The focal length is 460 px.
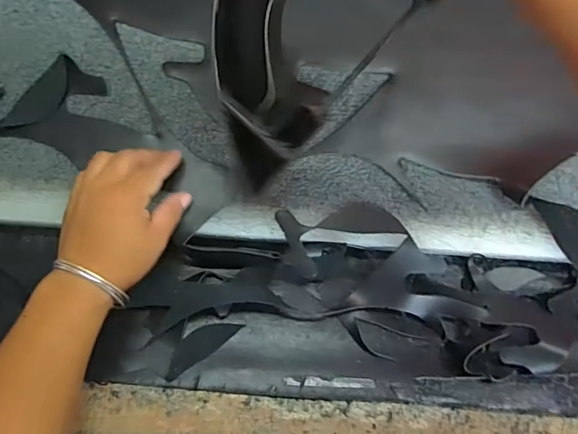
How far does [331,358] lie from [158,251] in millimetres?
194

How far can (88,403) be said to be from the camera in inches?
15.74

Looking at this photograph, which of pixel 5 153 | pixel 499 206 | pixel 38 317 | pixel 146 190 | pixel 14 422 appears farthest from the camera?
pixel 499 206

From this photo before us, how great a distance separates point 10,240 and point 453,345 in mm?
446

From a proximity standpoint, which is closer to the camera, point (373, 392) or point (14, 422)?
point (14, 422)

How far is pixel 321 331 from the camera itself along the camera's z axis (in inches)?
17.76

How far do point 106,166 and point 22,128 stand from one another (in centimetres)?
11.6

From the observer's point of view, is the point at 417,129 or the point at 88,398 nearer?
the point at 88,398

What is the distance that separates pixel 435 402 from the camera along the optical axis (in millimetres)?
434

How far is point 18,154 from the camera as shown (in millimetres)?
415

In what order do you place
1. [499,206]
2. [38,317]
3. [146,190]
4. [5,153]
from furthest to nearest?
[499,206] → [5,153] → [146,190] → [38,317]

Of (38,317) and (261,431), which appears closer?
(38,317)

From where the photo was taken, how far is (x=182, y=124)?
43.9cm

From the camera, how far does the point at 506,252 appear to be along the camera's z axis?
45.9 cm

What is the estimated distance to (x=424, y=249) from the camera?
1.463 ft

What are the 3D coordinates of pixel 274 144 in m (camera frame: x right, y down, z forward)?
(-0.011, -0.052, 0.340)

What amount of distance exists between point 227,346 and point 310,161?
0.193 m

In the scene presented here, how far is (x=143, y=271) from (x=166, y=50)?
0.219 m

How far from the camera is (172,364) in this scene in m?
0.416

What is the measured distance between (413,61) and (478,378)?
11.97 inches

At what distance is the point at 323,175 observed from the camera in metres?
0.447

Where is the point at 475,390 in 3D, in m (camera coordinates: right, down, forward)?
(0.173, 0.164, 0.441)

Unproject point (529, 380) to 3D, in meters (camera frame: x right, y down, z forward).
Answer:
(0.229, 0.159, 0.457)
